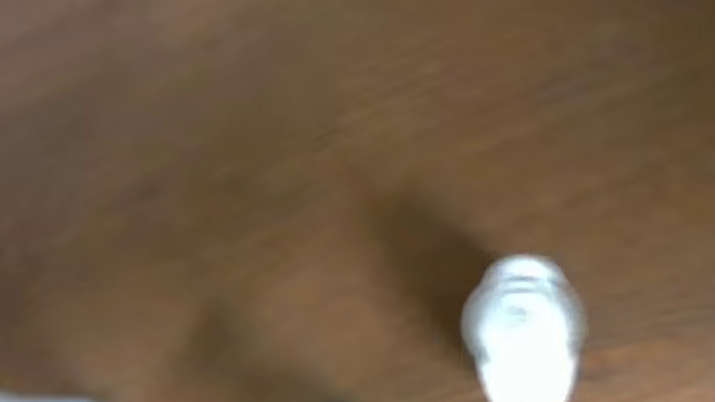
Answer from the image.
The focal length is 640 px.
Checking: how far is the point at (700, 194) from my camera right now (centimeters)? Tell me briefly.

30.9 cm from the camera.

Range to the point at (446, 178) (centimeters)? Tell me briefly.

Looks like 34.5 cm.

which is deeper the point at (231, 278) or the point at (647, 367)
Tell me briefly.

The farther one is the point at (231, 278).

